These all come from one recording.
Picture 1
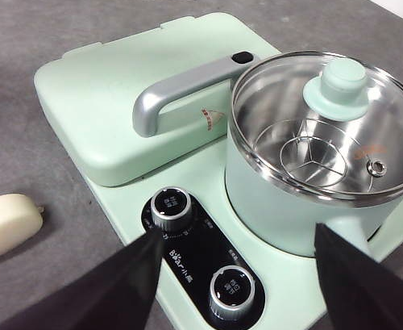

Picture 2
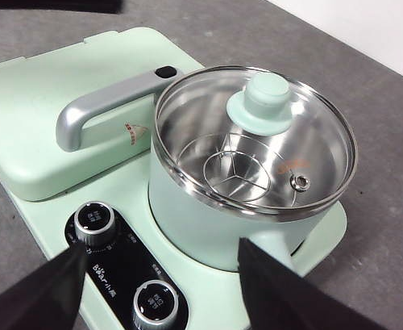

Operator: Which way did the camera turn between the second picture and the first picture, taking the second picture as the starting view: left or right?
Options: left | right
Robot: left
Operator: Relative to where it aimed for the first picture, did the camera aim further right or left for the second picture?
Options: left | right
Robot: right
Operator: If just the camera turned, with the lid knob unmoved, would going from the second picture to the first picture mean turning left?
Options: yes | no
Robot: yes
